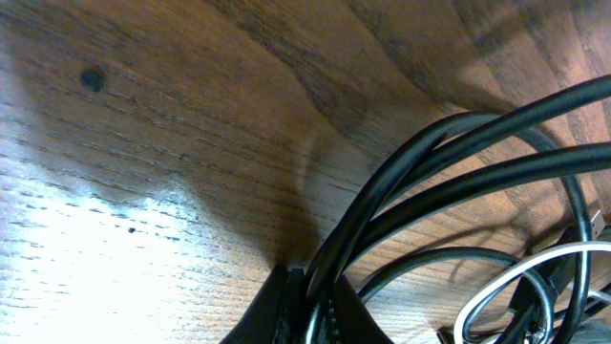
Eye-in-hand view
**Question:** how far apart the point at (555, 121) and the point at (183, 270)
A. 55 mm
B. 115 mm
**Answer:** B

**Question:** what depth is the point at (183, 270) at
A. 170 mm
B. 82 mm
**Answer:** B

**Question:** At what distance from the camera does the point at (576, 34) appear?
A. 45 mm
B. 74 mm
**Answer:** B

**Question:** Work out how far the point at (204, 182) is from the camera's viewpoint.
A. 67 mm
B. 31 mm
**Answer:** A

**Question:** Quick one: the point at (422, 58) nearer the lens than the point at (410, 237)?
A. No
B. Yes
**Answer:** B

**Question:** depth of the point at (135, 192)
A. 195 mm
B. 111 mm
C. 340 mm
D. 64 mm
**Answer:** D

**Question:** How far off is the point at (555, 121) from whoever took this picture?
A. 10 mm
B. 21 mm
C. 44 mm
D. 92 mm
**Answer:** D

